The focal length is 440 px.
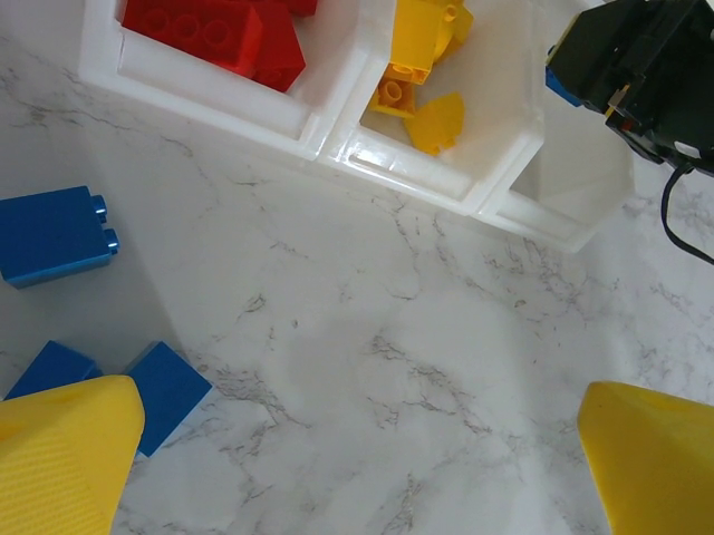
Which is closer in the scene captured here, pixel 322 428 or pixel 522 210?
pixel 322 428

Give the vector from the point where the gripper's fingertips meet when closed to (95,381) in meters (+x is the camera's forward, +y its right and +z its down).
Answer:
(-0.007, -0.054, -0.006)

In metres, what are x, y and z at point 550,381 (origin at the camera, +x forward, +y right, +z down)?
(0.368, 0.165, 0.099)

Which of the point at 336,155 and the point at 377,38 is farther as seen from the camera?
the point at 336,155

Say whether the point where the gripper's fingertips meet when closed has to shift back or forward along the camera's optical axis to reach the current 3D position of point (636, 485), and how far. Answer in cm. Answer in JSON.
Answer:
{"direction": "back", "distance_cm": 1.8}

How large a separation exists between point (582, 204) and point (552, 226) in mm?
45

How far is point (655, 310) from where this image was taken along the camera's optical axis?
475 millimetres

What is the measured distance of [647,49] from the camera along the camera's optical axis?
233 millimetres

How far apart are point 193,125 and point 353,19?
0.343 ft

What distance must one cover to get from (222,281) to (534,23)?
0.872 ft

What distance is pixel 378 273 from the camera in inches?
11.61

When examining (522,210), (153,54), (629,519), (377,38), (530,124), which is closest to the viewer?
(629,519)

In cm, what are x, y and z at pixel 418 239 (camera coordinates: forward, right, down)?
(31.7, 4.6, -1.9)

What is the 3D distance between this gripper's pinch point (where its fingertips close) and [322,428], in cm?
17.8

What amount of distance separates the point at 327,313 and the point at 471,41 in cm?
23.6

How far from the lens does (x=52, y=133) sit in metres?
0.210

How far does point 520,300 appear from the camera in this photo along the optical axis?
36.4cm

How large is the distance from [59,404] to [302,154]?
0.625 feet

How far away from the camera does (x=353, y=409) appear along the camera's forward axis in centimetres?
27.1

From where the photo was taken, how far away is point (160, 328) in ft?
0.728

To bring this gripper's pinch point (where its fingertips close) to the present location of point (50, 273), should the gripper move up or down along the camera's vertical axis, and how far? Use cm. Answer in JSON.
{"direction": "up", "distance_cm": 2.6}

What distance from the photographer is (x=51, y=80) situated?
213mm

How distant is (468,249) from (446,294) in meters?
0.044

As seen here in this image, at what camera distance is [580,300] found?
407 mm

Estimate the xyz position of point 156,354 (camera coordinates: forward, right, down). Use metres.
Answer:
(0.191, -0.087, 0.039)

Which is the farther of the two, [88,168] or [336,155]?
[336,155]

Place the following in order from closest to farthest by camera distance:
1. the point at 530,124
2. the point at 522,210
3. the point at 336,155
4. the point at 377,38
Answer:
the point at 377,38
the point at 336,155
the point at 530,124
the point at 522,210
